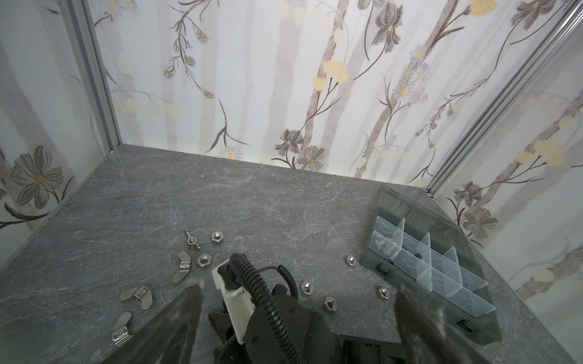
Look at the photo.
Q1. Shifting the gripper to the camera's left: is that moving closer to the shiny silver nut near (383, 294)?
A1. no

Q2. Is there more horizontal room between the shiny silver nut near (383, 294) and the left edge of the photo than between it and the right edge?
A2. yes

